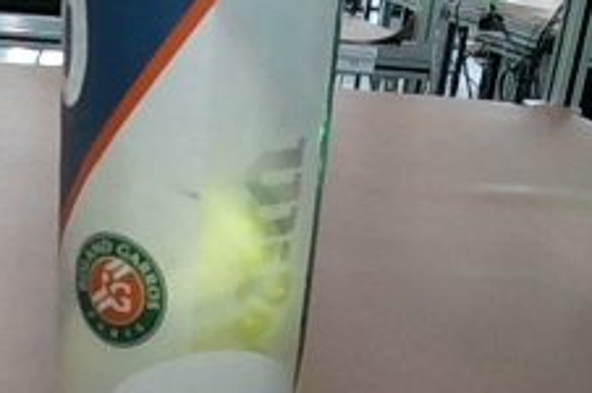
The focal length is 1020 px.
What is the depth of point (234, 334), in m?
0.268
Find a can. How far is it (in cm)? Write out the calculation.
Pixel: (184, 281)
Endpoints: (58, 266), (311, 286)
Span in the image = sqrt((311 - 58)**2 + (286 - 266)**2) = 254 px
Real span ~ 6.9 cm
Depth = focal length * real span / span in the image = 1020 * 6.9 / 254 = 27.7 cm
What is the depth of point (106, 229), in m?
0.260
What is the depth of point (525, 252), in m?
0.745
